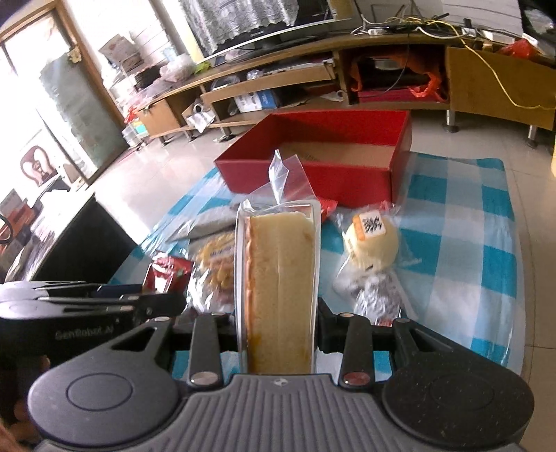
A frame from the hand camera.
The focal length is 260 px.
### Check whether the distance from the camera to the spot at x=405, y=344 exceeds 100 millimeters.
no

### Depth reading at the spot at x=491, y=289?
199 millimeters

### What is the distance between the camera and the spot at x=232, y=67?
984 millimeters

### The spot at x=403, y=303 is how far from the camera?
229 millimeters

